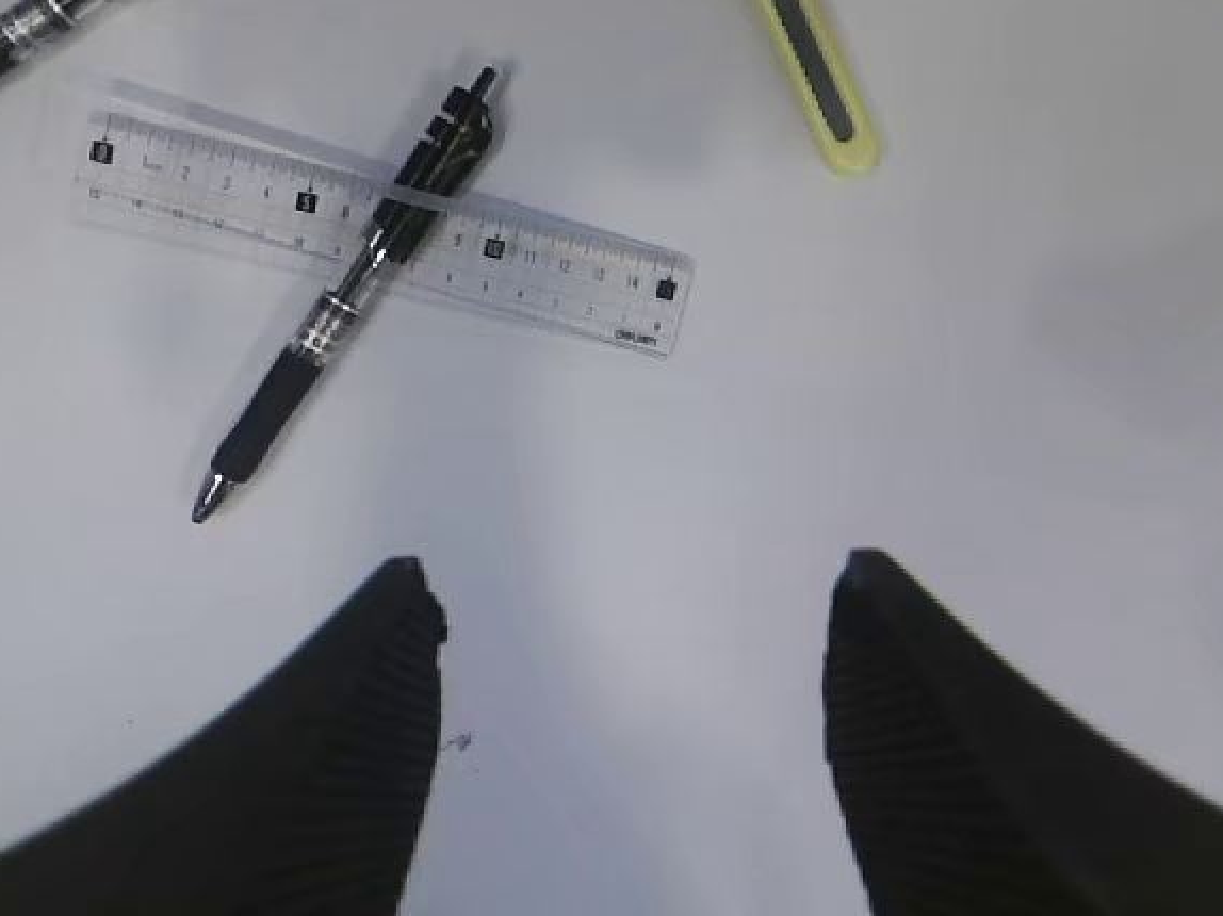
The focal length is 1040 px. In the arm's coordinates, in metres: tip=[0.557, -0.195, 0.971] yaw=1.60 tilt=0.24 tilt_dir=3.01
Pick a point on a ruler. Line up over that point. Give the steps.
Ruler: pixel (380, 222)
Going straight down, the gripper lands at: (589, 338)
Offset right in the picture ~ -0.056 m
Offset up in the picture ~ 0.033 m
Picture right, in the arm's axes = (cos(yaw), sin(yaw)) = (cos(1.60), sin(1.60)) = (-0.029, 1.000)
Picture up, in the arm's axes = (-sin(yaw), cos(yaw)) = (-1.000, -0.029)
Move = offset right * picture right + offset up * picture up = -0.056 * (-0.029, 1.000) + 0.033 * (-1.000, -0.029) = (-0.031, -0.057) m
New position = tip + move = (0.557, -0.195) + (-0.031, -0.057) = (0.526, -0.252) m
Length of the move = sqrt((-0.031)**2 + (-0.057)**2) = 0.065 m
Lined up before moving (within 0.02 m)? 0.065 >= 0.02, so no
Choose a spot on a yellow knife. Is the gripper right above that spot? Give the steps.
Yellow knife: pixel (793, 22)
Going straight down, the gripper lands at: (589, 338)
Offset right in the picture ~ 0.056 m
Offset up in the picture ~ 0.086 m
Picture right, in the arm's axes = (cos(yaw), sin(yaw)) = (cos(1.60), sin(1.60)) = (-0.029, 1.000)
Picture up, in the arm's axes = (-sin(yaw), cos(yaw)) = (-1.000, -0.029)
Move = offset right * picture right + offset up * picture up = 0.056 * (-0.029, 1.000) + 0.086 * (-1.000, -0.029) = (-0.088, 0.054) m
New position = tip + move = (0.557, -0.195) + (-0.088, 0.054) = (0.469, -0.141) m
Length of the move = sqrt((-0.088)**2 + 0.054**2) = 0.103 m
Lined up (within 0.02 m)? 0.103 >= 0.02, so no
